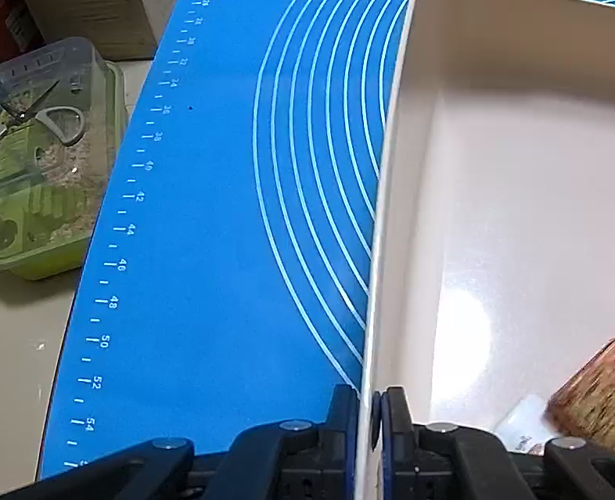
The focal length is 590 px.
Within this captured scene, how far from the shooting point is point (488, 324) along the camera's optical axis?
0.24 m

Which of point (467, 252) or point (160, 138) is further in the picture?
point (160, 138)

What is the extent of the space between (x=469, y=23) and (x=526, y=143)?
6.9 centimetres

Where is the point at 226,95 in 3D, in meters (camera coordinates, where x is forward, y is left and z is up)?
(0.319, 0.046, 0.086)

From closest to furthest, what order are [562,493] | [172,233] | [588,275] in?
[562,493] → [588,275] → [172,233]

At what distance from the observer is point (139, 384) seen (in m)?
0.24

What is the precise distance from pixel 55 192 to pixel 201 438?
0.60m

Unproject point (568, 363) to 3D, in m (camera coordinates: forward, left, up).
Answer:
(0.227, -0.110, -0.049)

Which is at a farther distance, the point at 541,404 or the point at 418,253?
the point at 418,253

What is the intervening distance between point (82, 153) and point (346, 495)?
2.358ft

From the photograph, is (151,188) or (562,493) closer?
(562,493)

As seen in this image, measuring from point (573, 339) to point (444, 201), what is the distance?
8.8 centimetres

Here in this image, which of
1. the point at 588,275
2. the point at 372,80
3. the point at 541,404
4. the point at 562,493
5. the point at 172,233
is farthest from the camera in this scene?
the point at 372,80

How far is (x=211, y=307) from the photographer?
0.26 m

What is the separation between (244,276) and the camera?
0.26 m

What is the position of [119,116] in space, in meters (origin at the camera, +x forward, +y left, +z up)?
(0.790, 0.271, 0.188)

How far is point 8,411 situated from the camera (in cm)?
70.1

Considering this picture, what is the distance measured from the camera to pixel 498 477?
3.07 inches

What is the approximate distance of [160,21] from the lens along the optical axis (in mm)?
939

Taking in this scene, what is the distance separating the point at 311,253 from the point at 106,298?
0.326 feet

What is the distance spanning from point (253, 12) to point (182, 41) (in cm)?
4.8

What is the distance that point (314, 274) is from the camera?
0.26 metres

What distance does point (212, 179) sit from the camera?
0.957 feet
